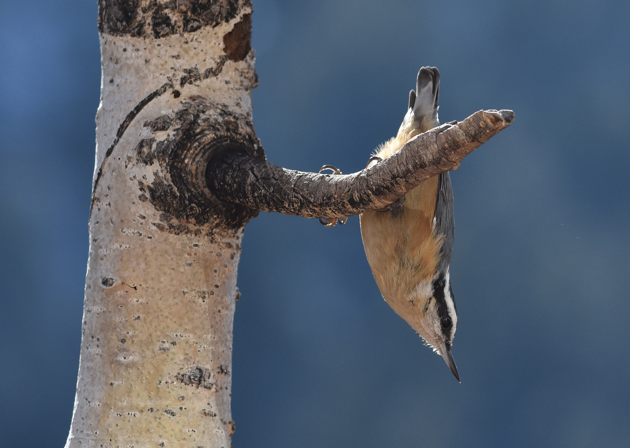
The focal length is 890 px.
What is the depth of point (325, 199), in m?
0.249
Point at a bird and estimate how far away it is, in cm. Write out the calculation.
Pixel: (417, 235)
Edge pixels: (420, 69), (460, 382)
Apparent size = √((460 − 420)² + (382 − 69)²) = 316 px
True size ≈ 11.0 cm
Distance = focal length × true size / apparent size = 890 × 11.0 / 316 = 31.0 cm
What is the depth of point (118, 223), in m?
0.269
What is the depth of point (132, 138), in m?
0.274
